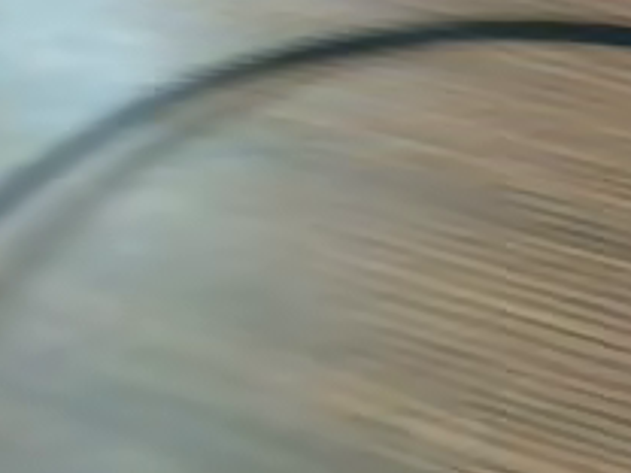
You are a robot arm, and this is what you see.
From the camera, how far is point (614,171)?
1. 0.049 meters
2. 0.119 meters
3. 0.076 meters
4. 0.187 meters
Answer:
4
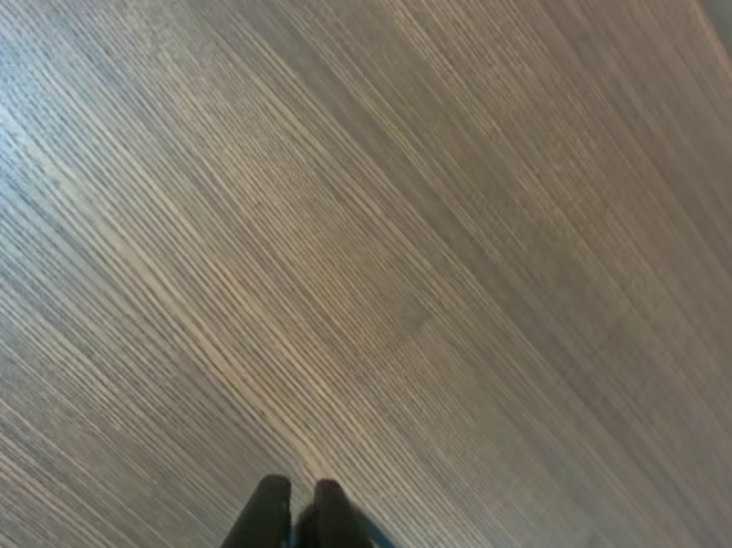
From the camera, how far is point (52,257)?
1. 0.075 meters
2. 0.233 meters
3. 0.132 meters
4. 0.412 meters
Answer:
2
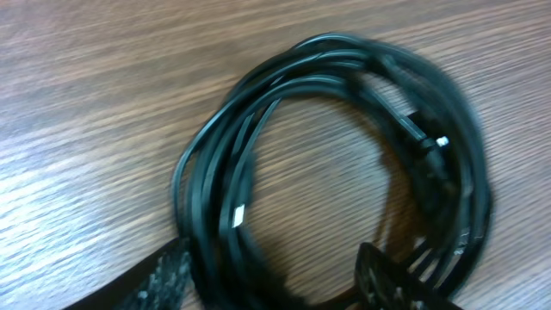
From the camera, how far is point (391,173)?
1. 0.134 meters
2. 0.071 meters
Answer:
1
